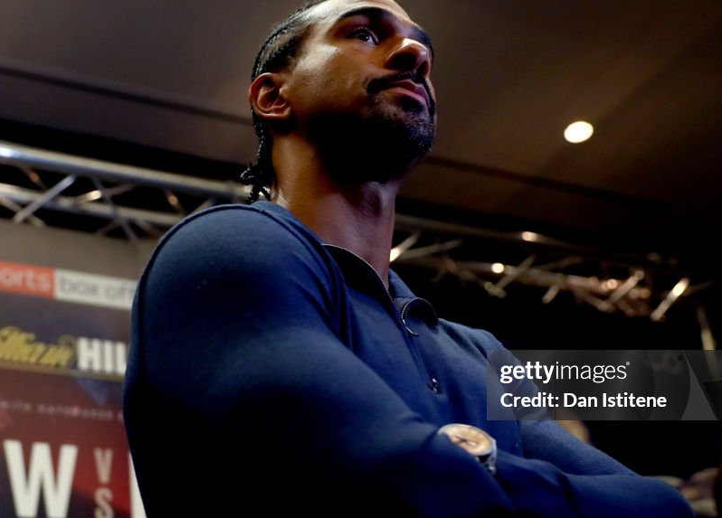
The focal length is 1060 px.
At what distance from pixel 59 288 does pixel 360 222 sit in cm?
332

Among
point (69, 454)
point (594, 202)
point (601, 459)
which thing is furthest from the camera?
point (594, 202)

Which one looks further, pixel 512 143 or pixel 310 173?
pixel 512 143

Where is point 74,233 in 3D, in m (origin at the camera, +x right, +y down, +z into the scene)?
(-1.22, -0.11, 4.57)

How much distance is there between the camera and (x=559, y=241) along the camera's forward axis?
5.73 metres

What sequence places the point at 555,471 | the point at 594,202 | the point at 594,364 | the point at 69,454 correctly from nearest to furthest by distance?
the point at 555,471 → the point at 594,364 → the point at 69,454 → the point at 594,202

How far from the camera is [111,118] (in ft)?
16.9

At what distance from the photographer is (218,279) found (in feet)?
3.08

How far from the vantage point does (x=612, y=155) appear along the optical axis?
18.4ft

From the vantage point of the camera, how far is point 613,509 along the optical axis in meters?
0.98

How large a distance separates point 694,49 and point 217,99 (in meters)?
2.24

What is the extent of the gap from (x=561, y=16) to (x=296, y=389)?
412 cm

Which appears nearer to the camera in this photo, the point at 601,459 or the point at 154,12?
the point at 601,459

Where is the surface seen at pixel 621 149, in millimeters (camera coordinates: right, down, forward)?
(1375, -579, 5556)

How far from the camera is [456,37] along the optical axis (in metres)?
4.78

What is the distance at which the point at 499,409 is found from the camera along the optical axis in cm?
121

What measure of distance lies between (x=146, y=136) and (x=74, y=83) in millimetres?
526

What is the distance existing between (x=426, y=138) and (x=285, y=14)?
3406mm

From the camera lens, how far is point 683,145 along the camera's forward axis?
5.54m

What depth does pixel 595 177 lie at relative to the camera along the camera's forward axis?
5.81 m

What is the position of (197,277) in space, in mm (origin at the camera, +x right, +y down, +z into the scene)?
(-146, 16, 952)

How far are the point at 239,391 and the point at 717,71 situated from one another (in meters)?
4.65

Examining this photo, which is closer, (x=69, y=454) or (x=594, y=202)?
(x=69, y=454)
